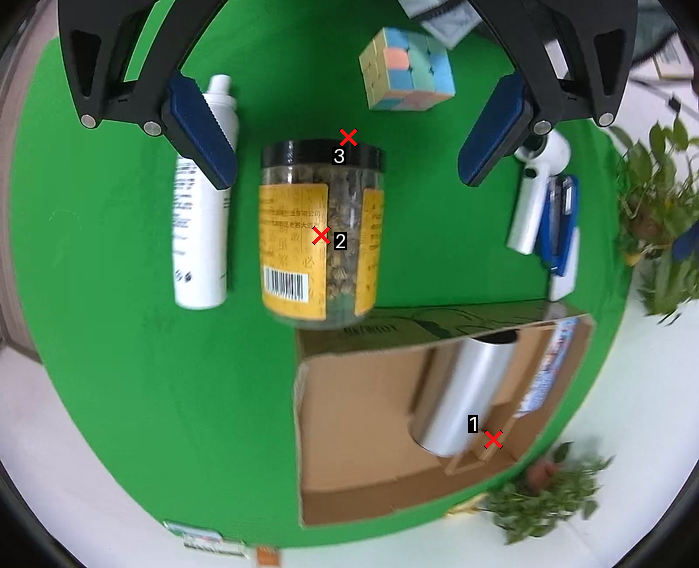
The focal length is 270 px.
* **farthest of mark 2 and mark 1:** Mark 1
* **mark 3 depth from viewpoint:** 0.222 m
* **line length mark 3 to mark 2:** 0.114 m
